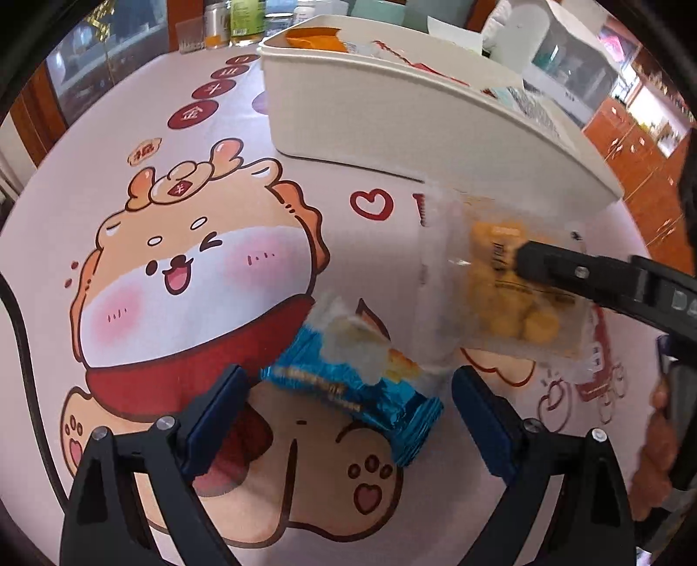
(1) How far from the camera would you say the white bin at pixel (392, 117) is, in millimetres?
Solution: 133 mm, roughly.
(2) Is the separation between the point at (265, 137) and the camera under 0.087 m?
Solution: no
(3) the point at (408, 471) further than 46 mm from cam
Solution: yes
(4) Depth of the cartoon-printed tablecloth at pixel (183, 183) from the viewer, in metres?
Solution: 0.156 m or so.
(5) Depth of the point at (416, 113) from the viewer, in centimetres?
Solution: It's about 12.8 cm away.
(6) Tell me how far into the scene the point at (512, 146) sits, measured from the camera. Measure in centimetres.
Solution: It's roughly 13.2 cm from the lens.
